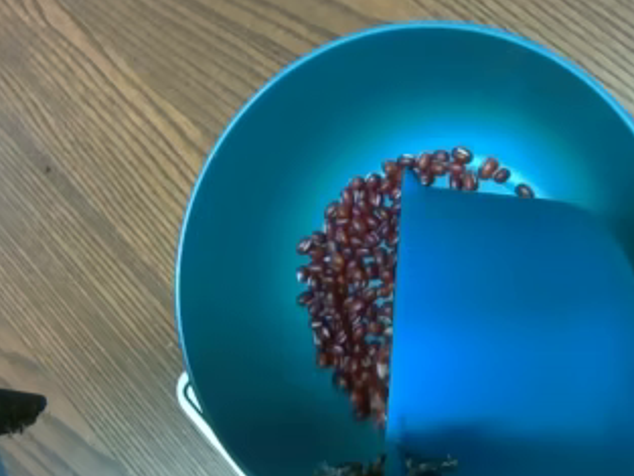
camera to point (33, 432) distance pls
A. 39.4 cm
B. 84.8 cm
A.
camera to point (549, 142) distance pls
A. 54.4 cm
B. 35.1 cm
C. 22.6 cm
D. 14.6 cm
C.
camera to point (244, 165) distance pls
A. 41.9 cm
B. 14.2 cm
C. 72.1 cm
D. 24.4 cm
D.
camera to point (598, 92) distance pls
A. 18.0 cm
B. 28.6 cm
A.
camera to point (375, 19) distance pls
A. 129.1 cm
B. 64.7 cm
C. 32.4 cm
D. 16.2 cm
C.
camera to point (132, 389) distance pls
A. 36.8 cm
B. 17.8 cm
A.
